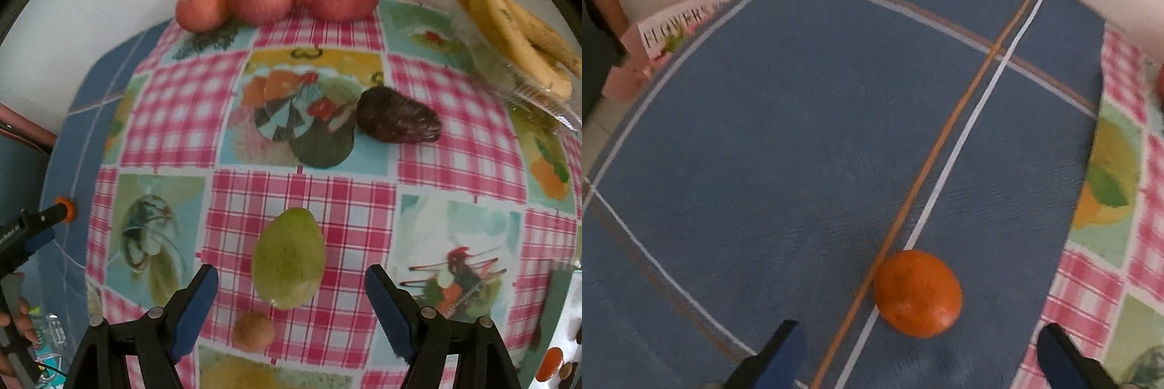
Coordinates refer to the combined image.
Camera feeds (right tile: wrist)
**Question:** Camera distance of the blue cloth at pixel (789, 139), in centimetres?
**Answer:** 14.9 cm

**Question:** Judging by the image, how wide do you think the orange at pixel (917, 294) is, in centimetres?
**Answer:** 3.5 cm

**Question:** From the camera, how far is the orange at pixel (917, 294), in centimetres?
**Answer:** 11.2 cm

